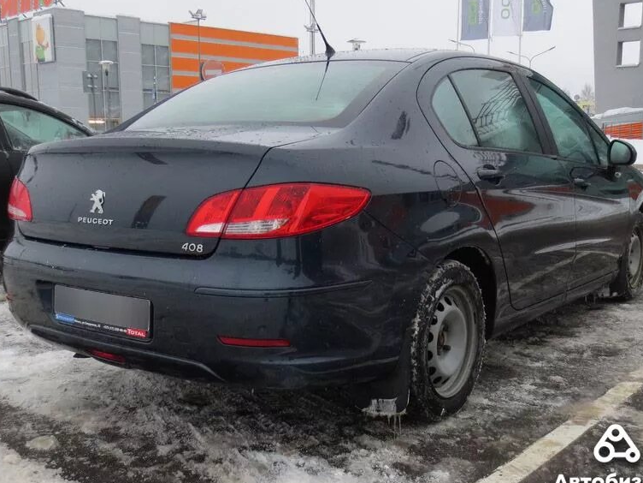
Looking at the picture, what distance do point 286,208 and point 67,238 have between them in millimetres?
960

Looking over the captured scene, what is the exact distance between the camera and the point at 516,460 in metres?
2.53

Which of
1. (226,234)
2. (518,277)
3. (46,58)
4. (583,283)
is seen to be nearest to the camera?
(226,234)

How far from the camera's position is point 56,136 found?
6.06m

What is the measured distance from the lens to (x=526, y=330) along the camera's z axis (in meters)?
4.27

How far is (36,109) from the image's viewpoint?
6.04 m

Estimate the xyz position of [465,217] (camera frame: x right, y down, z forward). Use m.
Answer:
(0.59, -0.10, 2.83)

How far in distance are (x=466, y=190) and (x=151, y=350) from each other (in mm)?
1397

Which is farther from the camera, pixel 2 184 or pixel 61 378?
pixel 2 184

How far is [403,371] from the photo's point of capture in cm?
256

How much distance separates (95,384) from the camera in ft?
10.9

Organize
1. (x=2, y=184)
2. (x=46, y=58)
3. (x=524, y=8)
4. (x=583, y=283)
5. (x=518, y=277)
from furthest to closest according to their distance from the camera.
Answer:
(x=46, y=58)
(x=524, y=8)
(x=2, y=184)
(x=583, y=283)
(x=518, y=277)

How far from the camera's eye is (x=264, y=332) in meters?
2.24

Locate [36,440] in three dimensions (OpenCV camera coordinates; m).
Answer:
(-1.10, 0.76, 2.71)

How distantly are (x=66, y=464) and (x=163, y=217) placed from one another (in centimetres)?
95

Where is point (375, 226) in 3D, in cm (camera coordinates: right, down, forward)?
(19, -5, 240)

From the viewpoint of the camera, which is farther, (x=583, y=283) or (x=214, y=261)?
(x=583, y=283)

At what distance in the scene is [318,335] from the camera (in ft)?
7.50

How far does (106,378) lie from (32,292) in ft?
2.65

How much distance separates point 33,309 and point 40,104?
3.85 meters

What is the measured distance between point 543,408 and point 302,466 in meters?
1.15

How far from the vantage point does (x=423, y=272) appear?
8.46 feet

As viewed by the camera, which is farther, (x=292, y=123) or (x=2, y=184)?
(x=2, y=184)
